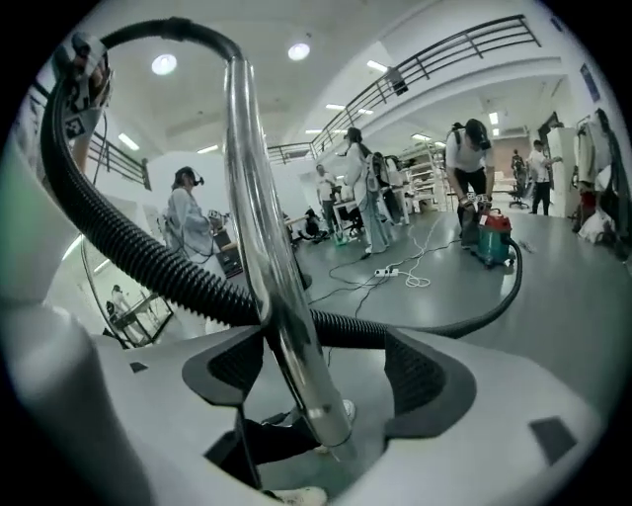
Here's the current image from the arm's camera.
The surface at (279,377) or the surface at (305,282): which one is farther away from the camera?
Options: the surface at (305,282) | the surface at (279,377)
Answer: the surface at (305,282)
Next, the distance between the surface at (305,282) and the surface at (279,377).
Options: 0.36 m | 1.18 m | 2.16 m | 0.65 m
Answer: 1.18 m
